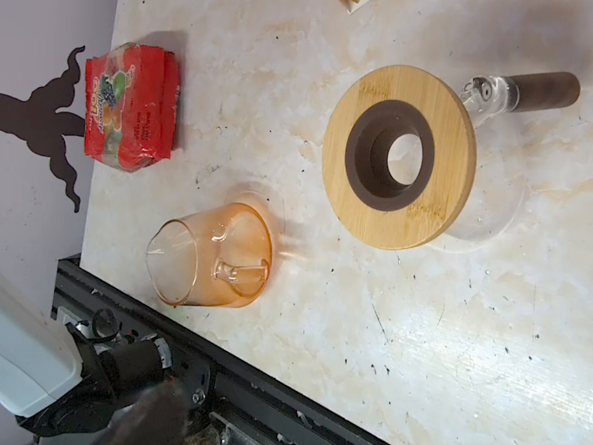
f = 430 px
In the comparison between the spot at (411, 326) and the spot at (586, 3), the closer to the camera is the spot at (586, 3).
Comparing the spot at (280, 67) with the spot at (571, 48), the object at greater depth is the spot at (280, 67).
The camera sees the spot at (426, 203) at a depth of 22.4 cm.
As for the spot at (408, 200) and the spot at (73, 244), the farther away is the spot at (73, 244).
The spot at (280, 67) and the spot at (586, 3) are 31.0 cm apart.
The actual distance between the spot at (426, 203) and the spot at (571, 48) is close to 17.2 cm.
